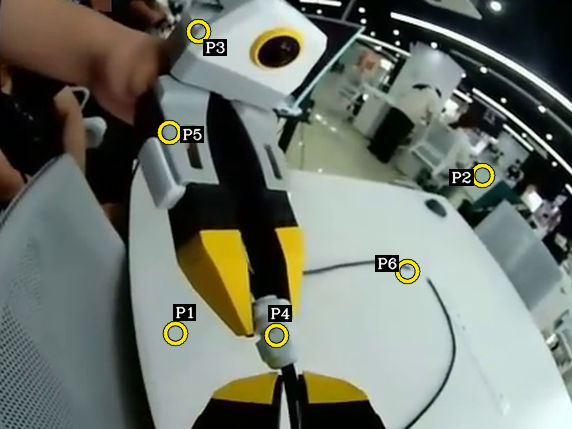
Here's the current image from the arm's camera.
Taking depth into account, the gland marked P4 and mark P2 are 5.880m apart.
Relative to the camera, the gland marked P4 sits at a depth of 0.108m.
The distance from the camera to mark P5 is 0.112m.
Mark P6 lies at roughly 0.541m from the camera.
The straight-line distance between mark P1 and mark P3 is 0.294m.
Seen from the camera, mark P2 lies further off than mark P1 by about 4.102m.
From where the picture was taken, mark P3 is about 0.104m away.
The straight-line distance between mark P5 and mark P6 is 0.557m.
